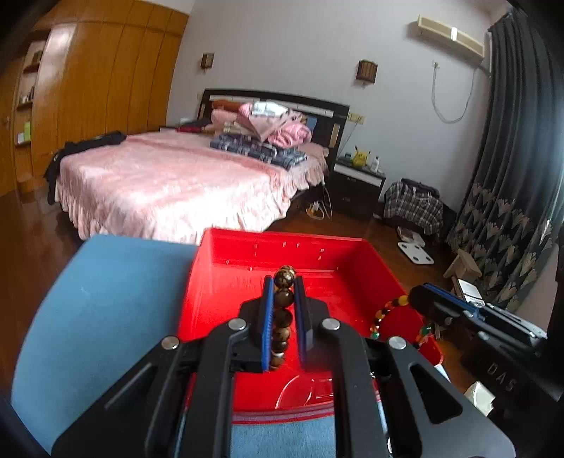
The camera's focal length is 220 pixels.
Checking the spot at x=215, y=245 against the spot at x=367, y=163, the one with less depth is the spot at x=215, y=245.
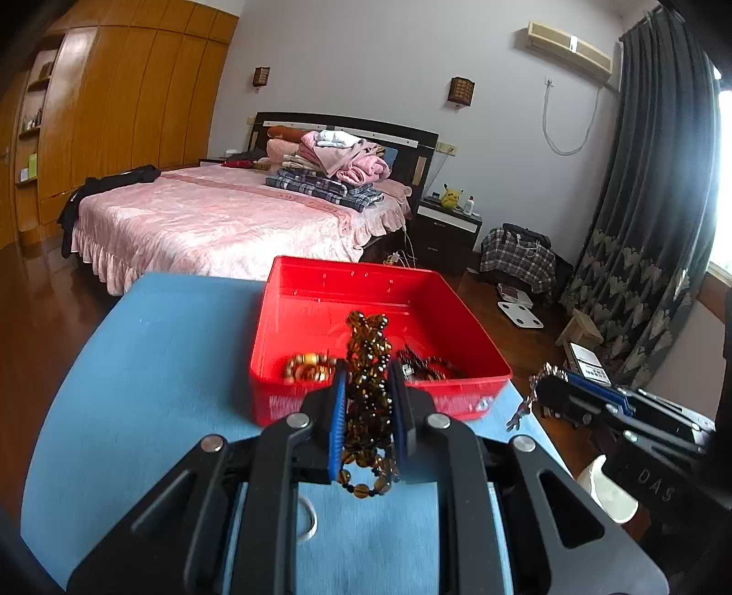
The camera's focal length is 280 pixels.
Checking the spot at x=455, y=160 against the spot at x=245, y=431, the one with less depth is the spot at x=245, y=431.
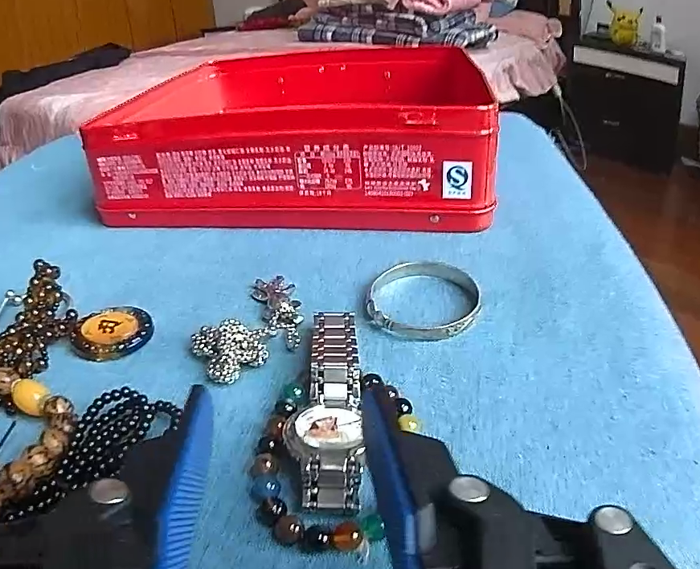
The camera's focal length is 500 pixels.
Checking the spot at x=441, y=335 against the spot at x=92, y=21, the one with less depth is the spot at x=441, y=335.
